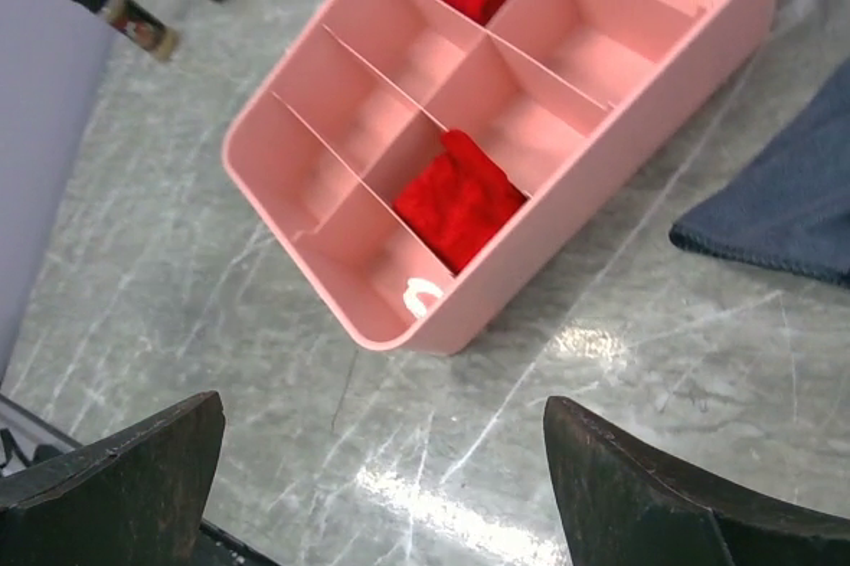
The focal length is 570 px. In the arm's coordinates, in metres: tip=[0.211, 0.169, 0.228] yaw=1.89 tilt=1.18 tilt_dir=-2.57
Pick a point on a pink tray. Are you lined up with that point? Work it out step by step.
Pink tray: pixel (601, 62)
Spot straight below the gripper: (589, 444)
Gap right in the picture: about 0.028 m
Gap up in the picture: about 0.245 m
Picture right, in the arm's axes = (cos(yaw), sin(yaw)) = (cos(1.89), sin(1.89)) = (-0.314, 0.949)
Picture up, in the arm's axes = (-sin(yaw), cos(yaw)) = (-0.949, -0.314)
Move = gap right * picture right + gap up * picture up = 0.028 * (-0.314, 0.949) + 0.245 * (-0.949, -0.314) = (-0.241, -0.050) m
Target = tip + move = (0.211, 0.169) + (-0.241, -0.050) = (-0.030, 0.119) m
Length of the move = sqrt((-0.241)^2 + (-0.050)^2) = 0.246 m
Lined up (within 0.02 m)? 0.246 >= 0.02, so no
